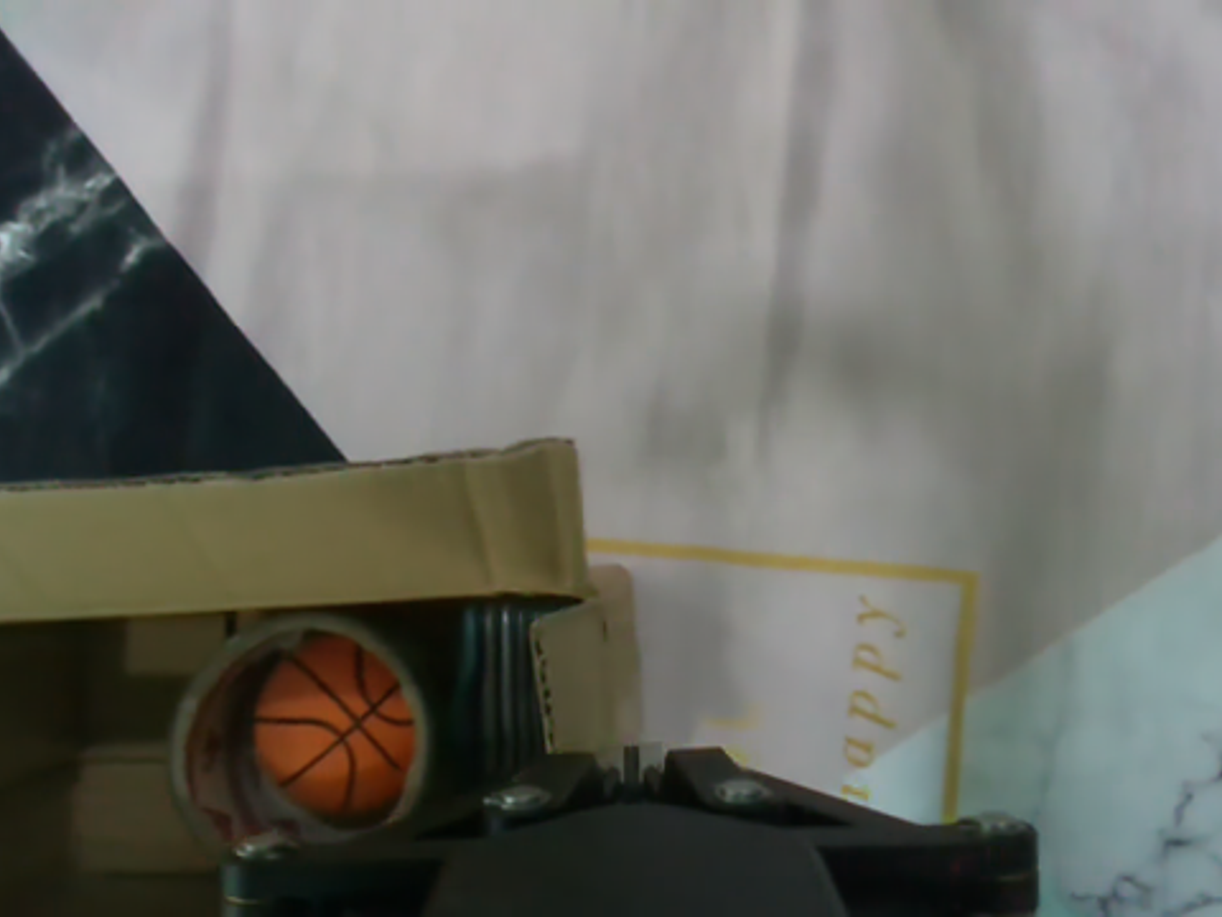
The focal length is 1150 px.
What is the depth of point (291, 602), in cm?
28.5
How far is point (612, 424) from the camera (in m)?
0.435
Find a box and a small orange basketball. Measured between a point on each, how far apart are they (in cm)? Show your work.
Box: pixel (36, 602), depth ≈ 28.1 cm
Small orange basketball: pixel (334, 742), depth ≈ 36.7 cm
Difference across the image ≈ 7.4 cm
Depth difference = 36.7 - 28.1 = 8.6 cm
Distance = sqrt(difference across the image^2 + depth difference^2) = sqrt(7.4^2 + 8.6^2) = 11.3 cm
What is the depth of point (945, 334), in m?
0.434
